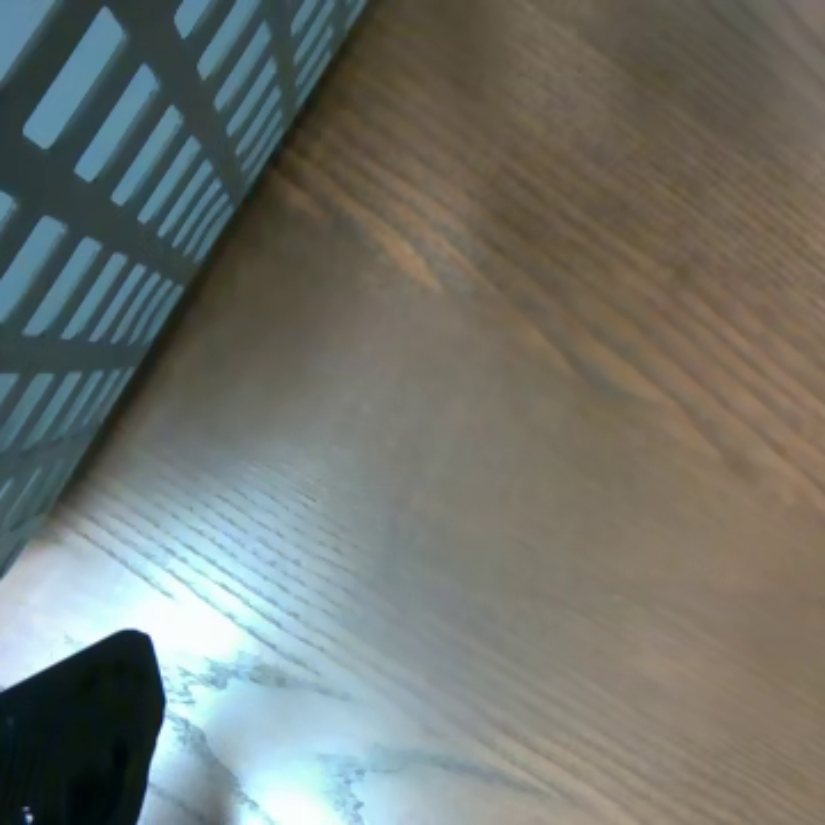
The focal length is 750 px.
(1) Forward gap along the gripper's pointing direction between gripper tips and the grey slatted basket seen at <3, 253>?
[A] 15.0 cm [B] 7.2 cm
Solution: B
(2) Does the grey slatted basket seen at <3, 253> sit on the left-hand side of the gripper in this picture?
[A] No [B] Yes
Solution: B
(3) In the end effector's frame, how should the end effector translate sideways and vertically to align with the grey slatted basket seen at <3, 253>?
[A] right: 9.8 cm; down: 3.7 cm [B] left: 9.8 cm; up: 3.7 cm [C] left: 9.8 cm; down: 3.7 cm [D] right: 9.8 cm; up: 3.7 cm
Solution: B
